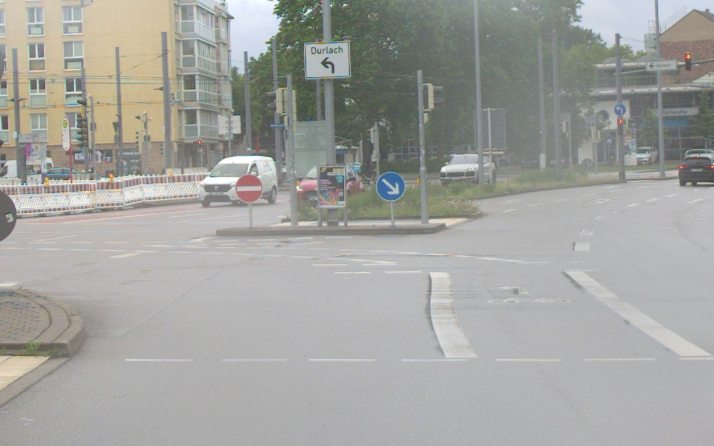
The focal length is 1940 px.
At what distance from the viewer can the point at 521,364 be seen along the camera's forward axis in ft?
48.8

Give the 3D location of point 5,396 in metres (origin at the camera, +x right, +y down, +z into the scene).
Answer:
(-2.30, 1.13, 12.70)

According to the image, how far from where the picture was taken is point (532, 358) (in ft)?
50.0

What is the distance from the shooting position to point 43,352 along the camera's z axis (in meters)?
15.0

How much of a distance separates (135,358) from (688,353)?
4332mm

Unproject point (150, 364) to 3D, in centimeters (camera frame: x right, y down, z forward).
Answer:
(-157, 106, 1475)

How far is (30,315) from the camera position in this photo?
17.9 metres

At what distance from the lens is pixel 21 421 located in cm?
1157

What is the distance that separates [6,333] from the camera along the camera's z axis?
1590cm

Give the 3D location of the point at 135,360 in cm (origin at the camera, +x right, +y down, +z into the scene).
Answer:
(-174, 107, 1528)

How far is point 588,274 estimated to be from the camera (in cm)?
2577

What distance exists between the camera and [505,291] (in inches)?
898

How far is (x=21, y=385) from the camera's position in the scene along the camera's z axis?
13.3m

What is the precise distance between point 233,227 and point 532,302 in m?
19.6
